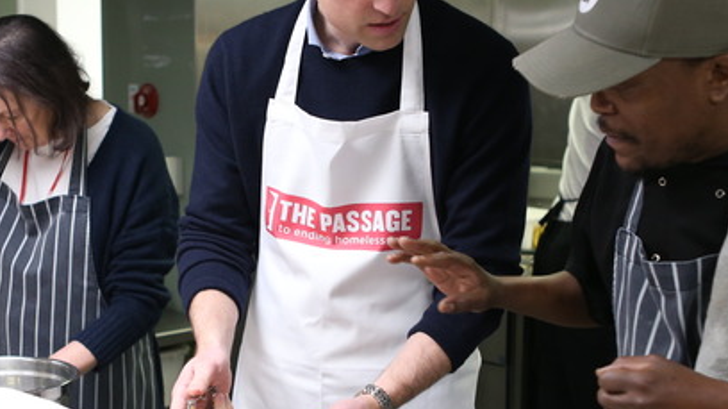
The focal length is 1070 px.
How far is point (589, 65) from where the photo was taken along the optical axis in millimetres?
1342

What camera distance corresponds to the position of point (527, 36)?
423 centimetres

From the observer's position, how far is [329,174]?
182 cm

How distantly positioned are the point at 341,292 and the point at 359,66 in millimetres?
386

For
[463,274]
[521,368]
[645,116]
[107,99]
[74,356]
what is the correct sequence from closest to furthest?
[645,116] → [463,274] → [74,356] → [521,368] → [107,99]

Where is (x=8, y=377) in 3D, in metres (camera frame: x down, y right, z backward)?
(0.30, -0.61, -1.80)

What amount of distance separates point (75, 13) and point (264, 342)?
308 cm

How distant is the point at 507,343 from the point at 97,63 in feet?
6.77

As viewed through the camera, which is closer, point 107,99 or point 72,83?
point 72,83

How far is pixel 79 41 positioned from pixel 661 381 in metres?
3.81

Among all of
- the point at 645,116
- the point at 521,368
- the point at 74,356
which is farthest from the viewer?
the point at 521,368

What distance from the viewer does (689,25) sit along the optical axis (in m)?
1.29

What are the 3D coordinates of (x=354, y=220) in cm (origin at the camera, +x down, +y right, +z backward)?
(3, -2, -184)

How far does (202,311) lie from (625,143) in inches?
30.4

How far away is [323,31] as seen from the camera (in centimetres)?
187

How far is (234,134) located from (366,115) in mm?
255

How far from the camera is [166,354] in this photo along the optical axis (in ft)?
11.9

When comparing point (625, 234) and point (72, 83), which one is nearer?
point (625, 234)

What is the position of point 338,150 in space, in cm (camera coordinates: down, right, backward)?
(-9, -4, -181)

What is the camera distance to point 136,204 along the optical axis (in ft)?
7.90

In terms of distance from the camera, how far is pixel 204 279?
186cm

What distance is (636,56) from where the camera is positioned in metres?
1.31

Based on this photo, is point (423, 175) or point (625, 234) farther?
point (423, 175)
